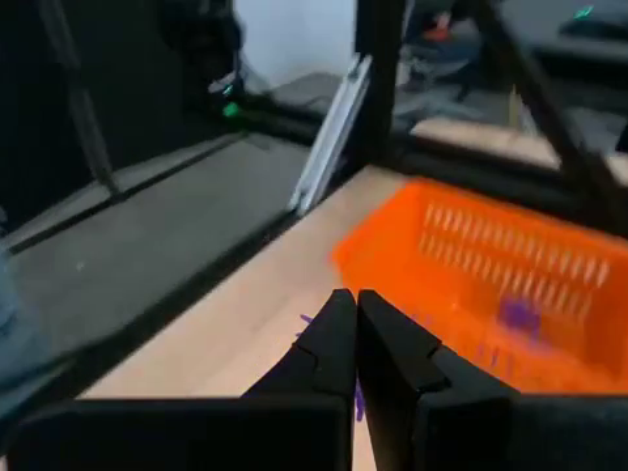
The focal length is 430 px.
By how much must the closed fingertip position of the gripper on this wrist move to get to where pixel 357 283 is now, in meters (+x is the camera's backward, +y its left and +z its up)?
(-0.140, -0.014, -0.009)

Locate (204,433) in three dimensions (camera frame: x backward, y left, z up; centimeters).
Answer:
(-3.5, 0.9, -1.6)

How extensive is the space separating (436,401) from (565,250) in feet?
0.795

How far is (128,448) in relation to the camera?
0.035 m

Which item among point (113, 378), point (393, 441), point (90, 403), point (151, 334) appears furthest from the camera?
point (151, 334)

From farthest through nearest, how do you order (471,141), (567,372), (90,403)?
1. (471,141)
2. (567,372)
3. (90,403)

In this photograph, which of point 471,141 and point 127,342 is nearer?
point 127,342

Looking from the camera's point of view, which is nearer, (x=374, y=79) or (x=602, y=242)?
(x=602, y=242)

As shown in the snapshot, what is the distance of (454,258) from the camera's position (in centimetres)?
29.9

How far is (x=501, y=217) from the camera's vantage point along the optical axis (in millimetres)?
273

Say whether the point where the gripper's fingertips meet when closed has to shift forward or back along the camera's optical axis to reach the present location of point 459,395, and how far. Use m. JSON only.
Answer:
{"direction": "back", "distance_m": 0.051}

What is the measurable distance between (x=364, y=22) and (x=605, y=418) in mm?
388

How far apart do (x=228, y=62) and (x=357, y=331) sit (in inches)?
20.37

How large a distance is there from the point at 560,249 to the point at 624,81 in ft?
1.754

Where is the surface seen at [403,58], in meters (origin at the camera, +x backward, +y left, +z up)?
(-0.395, -0.084, 0.166)

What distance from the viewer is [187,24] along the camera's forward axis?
0.479m

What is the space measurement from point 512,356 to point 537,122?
0.218 meters

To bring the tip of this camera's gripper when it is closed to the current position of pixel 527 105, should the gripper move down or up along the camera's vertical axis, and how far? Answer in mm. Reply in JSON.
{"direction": "up", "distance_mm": 121}

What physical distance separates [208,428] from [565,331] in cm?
27.8

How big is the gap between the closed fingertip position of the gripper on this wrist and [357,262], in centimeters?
14.5

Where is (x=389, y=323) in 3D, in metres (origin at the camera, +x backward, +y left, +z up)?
(-0.083, -0.015, -0.017)

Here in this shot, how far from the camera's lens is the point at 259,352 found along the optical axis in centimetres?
25.0

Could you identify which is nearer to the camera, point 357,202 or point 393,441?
point 393,441

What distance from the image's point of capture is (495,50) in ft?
1.065

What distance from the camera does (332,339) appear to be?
0.249 feet

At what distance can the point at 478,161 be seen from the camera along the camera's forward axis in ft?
1.367

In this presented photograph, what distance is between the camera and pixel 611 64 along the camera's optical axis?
2.021 ft
